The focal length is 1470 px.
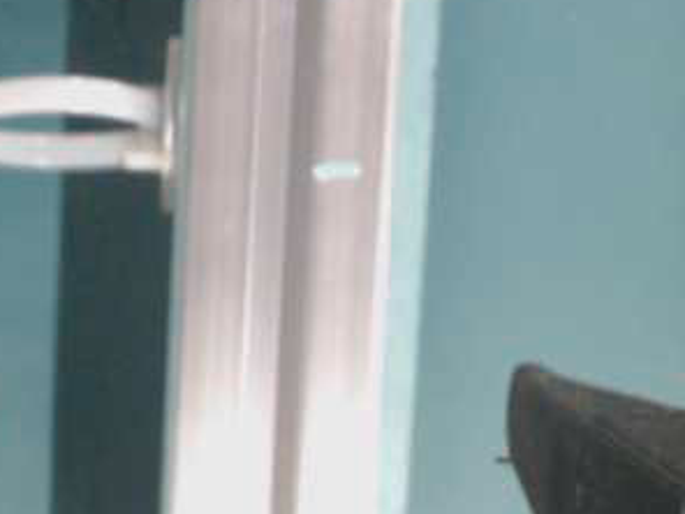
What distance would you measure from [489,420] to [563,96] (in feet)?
0.19

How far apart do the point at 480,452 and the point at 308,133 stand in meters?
0.08

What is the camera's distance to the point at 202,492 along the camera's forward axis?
204mm

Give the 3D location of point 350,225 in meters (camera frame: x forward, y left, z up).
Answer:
(0.203, -0.001, 0.004)

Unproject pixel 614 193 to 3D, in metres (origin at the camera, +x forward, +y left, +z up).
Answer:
(0.261, -0.047, 0.011)

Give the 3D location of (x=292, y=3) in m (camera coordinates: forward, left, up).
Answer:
(0.201, 0.007, 0.034)

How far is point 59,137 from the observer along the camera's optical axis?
0.22m

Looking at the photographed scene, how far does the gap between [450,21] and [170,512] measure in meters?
0.10

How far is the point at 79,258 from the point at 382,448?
0.06 m

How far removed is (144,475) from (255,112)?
81mm

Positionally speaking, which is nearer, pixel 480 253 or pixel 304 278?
pixel 304 278

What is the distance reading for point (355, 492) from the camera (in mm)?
205

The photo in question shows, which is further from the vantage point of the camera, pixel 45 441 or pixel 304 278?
pixel 45 441

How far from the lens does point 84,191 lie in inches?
9.94

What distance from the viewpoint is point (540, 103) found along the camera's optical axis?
10.21 inches

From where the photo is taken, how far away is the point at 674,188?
261mm

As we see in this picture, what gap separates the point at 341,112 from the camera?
202mm

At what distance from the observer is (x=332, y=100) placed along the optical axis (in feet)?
0.66

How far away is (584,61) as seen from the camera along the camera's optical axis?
260mm

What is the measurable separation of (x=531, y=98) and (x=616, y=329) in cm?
4.3

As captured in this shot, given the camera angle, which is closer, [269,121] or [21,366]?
[269,121]
